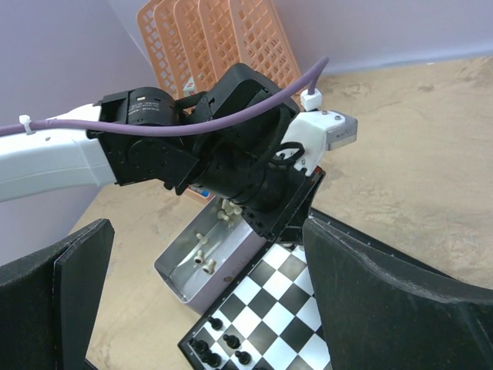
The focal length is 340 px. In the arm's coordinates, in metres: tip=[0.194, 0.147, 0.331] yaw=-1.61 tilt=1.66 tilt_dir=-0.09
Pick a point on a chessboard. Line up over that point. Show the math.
Chessboard: pixel (257, 331)
Where the gripper would land: below the image
Offset right in the image ≈ -0.104 m
Offset up in the image ≈ 0.081 m
Image right, in the arm's axes = (cos(yaw), sin(yaw)) = (cos(-1.61), sin(-1.61)) = (-0.039, -0.999)
Image up, in the arm's axes = (-sin(yaw), cos(yaw)) = (0.999, -0.039)
Move = offset right × image right + offset up × image up = -0.104 × (-0.039, -0.999) + 0.081 × (0.999, -0.039) = (0.085, 0.101) m
Goal = tip + move = (0.194, 0.147) + (0.085, 0.101) = (0.279, 0.248) m
Distance to move = √(0.085² + 0.101²) = 0.132 m
Lined up already (within 0.02 m)? 0.132 ≥ 0.02, so no
